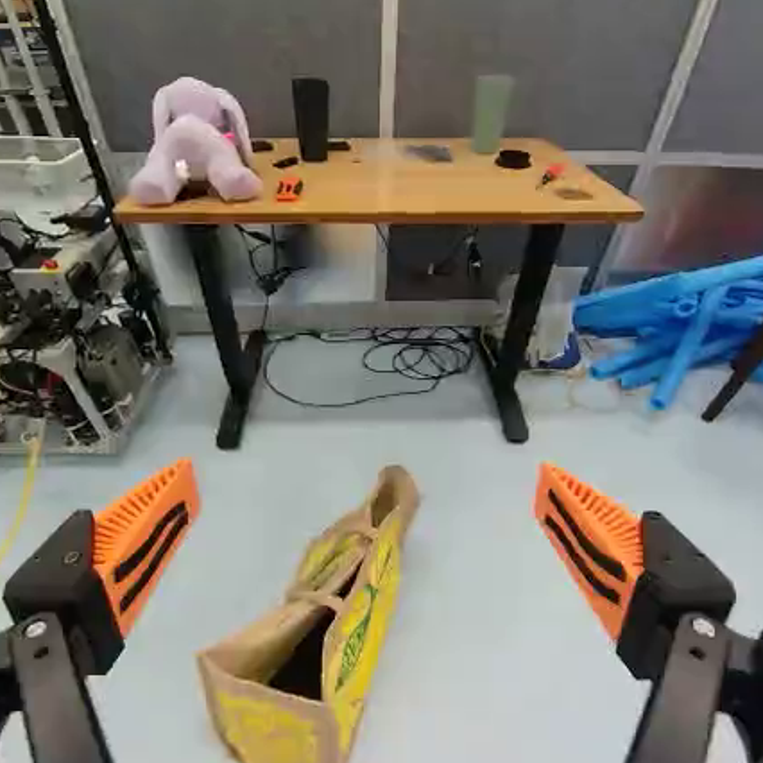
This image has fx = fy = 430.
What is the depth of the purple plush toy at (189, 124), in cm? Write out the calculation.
Real size ≈ 20.7 cm
Edge pixels: (187, 77), (193, 181)
Apparent size = sqrt((193 - 187)^2 + (181 - 77)^2) = 104 px
Distance from the camera = focal length * real size / apparent size = 430 * 20.7 / 104 = 85.6 cm
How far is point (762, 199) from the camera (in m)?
1.475
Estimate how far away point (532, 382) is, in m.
1.504
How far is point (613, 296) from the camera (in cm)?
157.5
